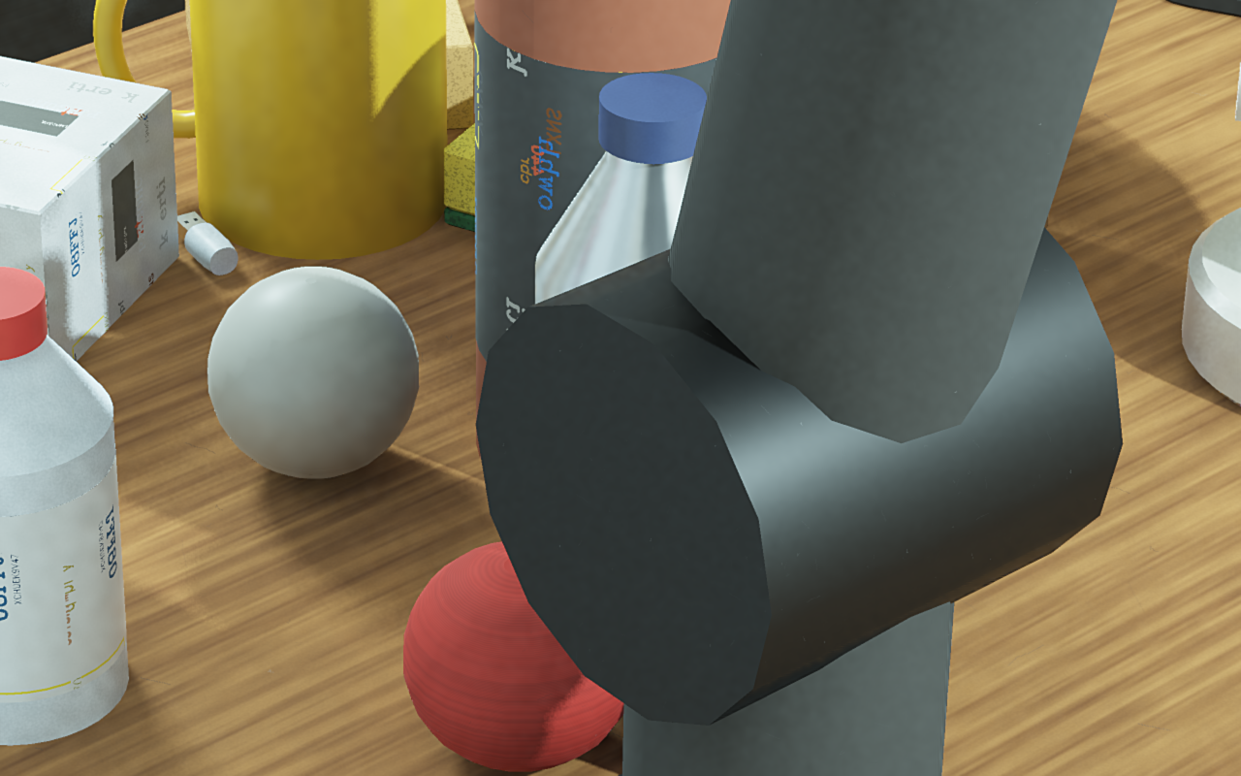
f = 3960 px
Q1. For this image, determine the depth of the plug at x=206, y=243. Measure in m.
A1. 1.36

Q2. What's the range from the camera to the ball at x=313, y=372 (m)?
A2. 1.22

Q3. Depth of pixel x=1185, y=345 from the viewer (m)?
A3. 1.33

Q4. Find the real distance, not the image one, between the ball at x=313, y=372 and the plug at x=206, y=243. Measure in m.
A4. 0.16

